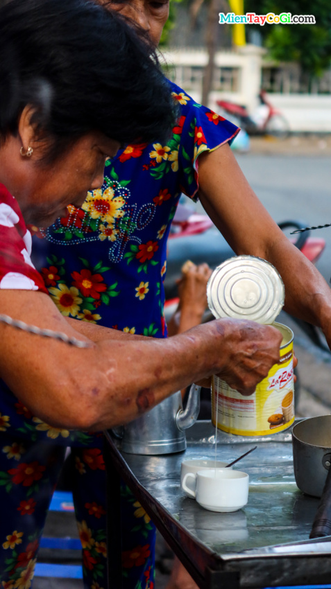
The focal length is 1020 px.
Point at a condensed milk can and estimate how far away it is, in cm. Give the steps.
Position in the image: (262, 307)
Opposite edges: (245, 256), (259, 434)
Size in pixels = √((259 - 245)² + (434 - 256)²) = 179 px
Real size ≈ 22.7 cm
Distance = focal length × real size / size in pixels = 1020 × 22.7 / 179 = 129.4 cm
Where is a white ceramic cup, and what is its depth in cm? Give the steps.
Position in the image: (218, 489)
Opposite edges: (182, 484), (248, 493)
Size in pixels = √((248 - 182)² + (493 - 484)²) = 67 px
Real size ≈ 7.6 cm
Distance = focal length × real size / size in pixels = 1020 × 7.6 / 67 = 115.7 cm
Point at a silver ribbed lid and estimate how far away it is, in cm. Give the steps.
Position in the image: (245, 289)
Opposite edges: (207, 285), (284, 295)
Size in pixels = √((284 - 207)² + (295 - 285)²) = 78 px
Real size ≈ 10.0 cm
Distance = focal length × real size / size in pixels = 1020 × 10.0 / 78 = 130.8 cm
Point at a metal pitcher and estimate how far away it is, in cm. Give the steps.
Position in the image: (161, 426)
Opposite edges: (122, 450), (199, 402)
Size in pixels = √((199 - 122)² + (450 - 402)²) = 91 px
Real size ≈ 12.2 cm
Distance = focal length × real size / size in pixels = 1020 × 12.2 / 91 = 136.7 cm
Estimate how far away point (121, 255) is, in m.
1.440
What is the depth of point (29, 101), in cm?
110.6
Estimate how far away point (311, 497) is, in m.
1.245
